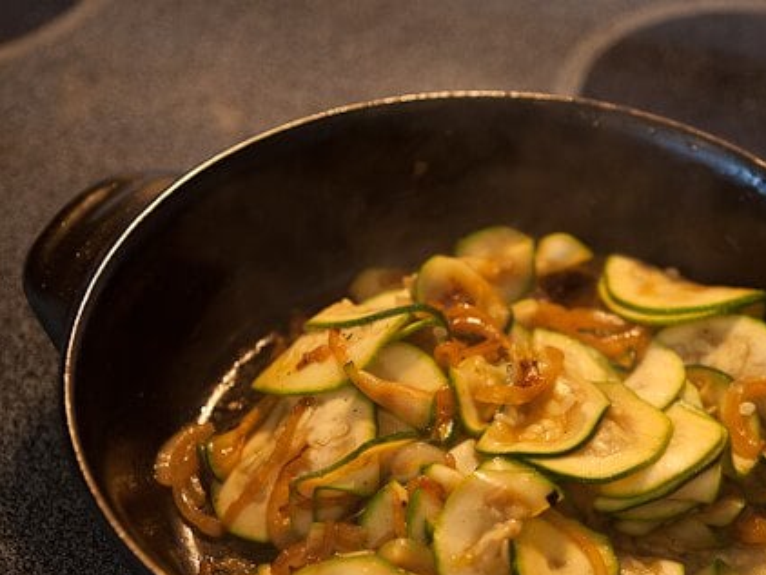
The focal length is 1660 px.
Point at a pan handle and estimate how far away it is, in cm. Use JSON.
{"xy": [82, 245], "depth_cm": 60.4}
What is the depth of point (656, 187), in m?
0.663
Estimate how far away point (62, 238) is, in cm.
60.5
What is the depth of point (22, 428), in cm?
63.8
